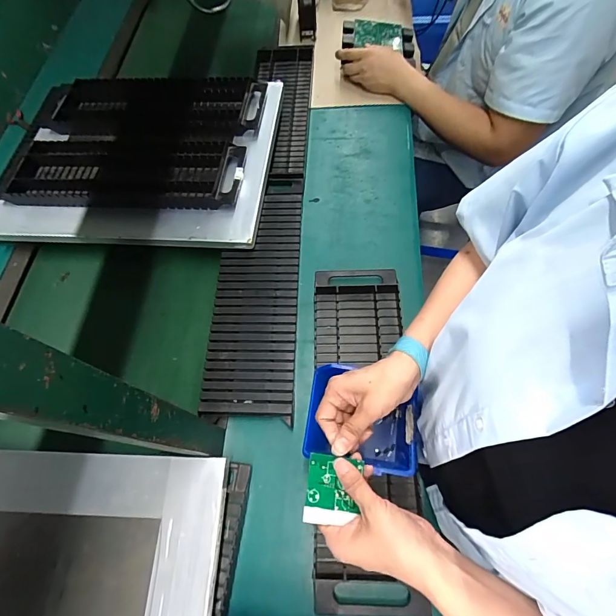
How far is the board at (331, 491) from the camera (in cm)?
32.8
